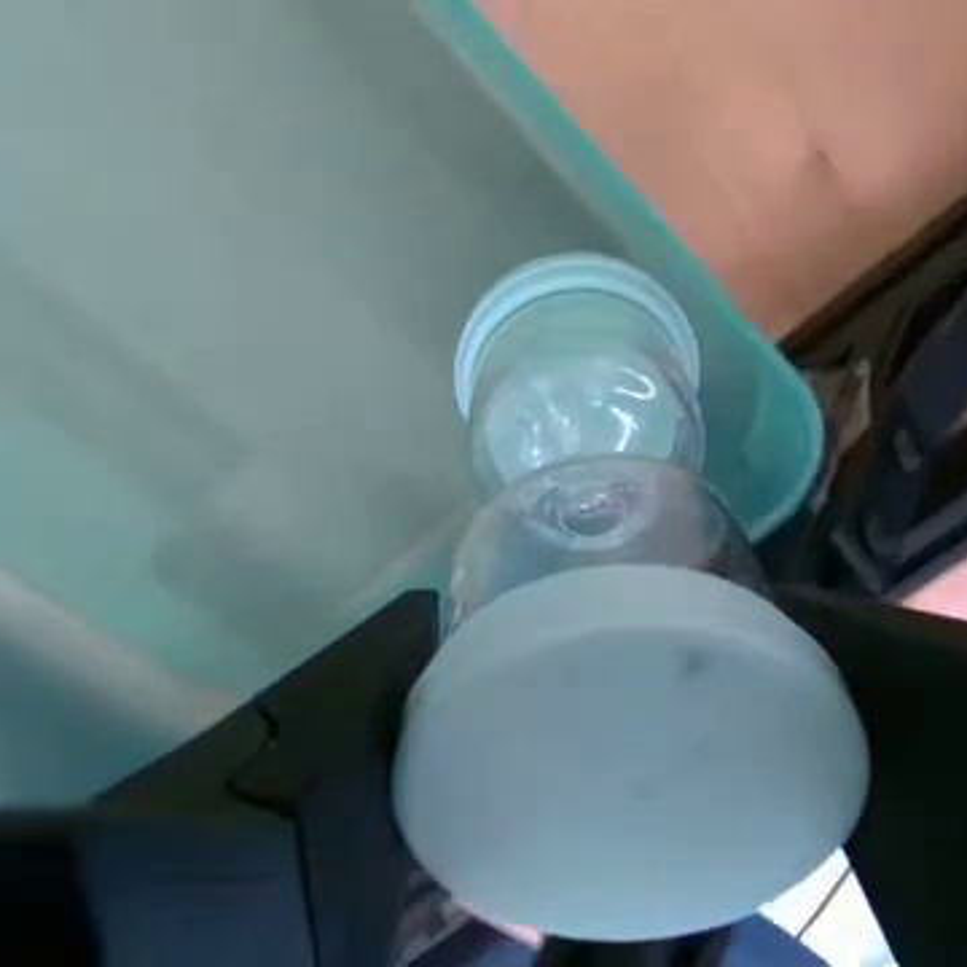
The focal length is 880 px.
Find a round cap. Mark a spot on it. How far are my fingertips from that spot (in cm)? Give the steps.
Where the fingertips would meet: pixel (619, 628), depth ≈ 10.9 cm
Round cap: pixel (629, 761), depth ≈ 7.8 cm
Ahead = object depth - fingertip depth = 7.8 - 10.9 = -3.1 cm
Right of the fingertips ≈ -0.2 cm
Down from the fingertips ≈ 0.7 cm
Straight-line distance = sqrt(ahead^2 + right^2 + down^2) = sqrt((-3.1)^2 + (-0.2)^2 + 0.7^2) = 3.2 cm
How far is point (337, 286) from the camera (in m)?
0.19
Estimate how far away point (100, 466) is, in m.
0.21
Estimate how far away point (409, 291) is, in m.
0.19
